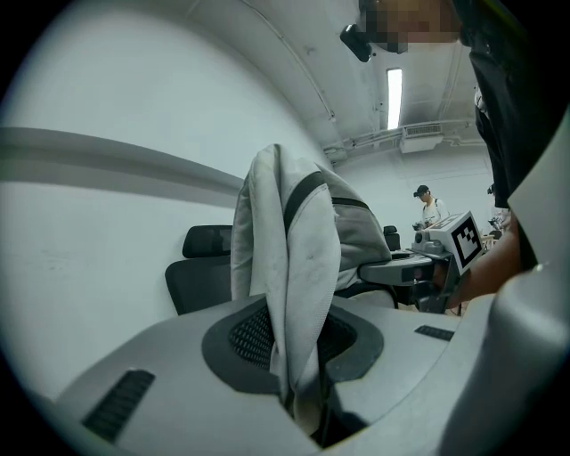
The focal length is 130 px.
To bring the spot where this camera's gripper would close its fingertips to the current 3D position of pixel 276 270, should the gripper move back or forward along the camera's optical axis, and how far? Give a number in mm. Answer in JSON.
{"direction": "back", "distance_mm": 25}

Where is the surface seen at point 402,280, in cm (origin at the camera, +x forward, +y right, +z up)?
(12.3, 13.6, -6.2)

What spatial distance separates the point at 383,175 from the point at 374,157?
1.787 ft

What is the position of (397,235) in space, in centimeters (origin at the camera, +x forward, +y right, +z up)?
(239.4, 238.3, -18.0)

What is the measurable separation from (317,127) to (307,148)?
661mm

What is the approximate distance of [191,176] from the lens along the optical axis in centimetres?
63.6

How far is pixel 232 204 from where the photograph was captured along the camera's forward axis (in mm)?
865

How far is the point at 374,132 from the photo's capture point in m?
2.118

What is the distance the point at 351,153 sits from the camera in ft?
9.798

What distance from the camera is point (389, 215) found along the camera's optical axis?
2675 mm

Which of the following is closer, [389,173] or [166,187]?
[166,187]

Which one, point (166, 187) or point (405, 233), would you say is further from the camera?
point (405, 233)

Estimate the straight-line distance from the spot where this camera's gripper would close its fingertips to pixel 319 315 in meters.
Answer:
0.041

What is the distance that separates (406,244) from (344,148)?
8.555ft

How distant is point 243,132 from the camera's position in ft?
2.616

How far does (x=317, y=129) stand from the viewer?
212.1 centimetres

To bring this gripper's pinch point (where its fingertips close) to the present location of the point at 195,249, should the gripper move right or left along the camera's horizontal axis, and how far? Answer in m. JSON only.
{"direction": "left", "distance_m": 0.457}

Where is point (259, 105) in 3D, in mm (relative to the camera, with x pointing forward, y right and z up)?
(980, -246, 1129)

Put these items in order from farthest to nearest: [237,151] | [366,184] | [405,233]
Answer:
[366,184] > [405,233] > [237,151]

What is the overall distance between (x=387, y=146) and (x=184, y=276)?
4.175 m

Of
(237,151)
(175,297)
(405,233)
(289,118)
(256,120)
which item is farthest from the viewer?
(405,233)

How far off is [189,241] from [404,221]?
369.7 cm

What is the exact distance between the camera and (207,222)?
70.8 cm

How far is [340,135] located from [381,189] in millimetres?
1579

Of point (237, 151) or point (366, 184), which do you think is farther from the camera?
point (366, 184)

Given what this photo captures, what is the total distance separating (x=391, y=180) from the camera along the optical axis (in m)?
2.626

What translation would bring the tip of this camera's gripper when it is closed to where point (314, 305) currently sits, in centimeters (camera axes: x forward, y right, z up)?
(-3.8, 0.9, 0.7)
